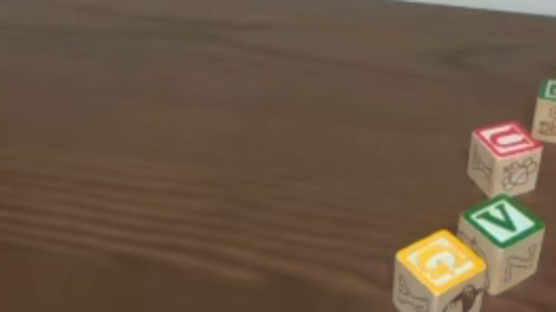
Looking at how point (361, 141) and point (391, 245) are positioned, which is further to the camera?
point (361, 141)

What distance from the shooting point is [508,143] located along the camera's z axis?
1.203ft

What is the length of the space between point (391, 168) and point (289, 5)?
25.2 cm

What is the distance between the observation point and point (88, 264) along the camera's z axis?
1.168ft

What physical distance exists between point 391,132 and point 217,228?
13.1cm

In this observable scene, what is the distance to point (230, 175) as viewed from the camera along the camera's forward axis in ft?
1.341

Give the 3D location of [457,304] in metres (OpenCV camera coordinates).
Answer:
(0.078, 0.065, 0.294)

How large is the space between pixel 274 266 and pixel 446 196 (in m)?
0.105

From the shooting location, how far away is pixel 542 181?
384 millimetres

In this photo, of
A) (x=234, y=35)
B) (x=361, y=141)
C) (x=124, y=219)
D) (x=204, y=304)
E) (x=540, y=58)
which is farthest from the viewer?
(x=234, y=35)

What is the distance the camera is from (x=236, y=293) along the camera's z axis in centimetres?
33.2

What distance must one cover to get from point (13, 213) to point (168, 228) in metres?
0.082

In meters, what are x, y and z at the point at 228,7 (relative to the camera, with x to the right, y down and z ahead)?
(-0.040, -0.127, 0.604)

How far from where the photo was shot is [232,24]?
1.889 feet

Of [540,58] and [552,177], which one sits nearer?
[552,177]

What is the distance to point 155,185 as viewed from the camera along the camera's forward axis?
15.88 inches

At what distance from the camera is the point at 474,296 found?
0.297 metres

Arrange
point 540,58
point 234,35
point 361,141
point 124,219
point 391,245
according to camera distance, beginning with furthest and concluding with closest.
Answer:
1. point 234,35
2. point 540,58
3. point 361,141
4. point 124,219
5. point 391,245

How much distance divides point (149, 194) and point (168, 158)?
34 mm

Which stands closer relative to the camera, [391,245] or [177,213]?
[391,245]

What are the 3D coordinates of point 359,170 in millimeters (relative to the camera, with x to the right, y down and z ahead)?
(48, 9, 403)

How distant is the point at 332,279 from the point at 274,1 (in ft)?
1.113

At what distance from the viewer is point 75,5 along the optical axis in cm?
61.6
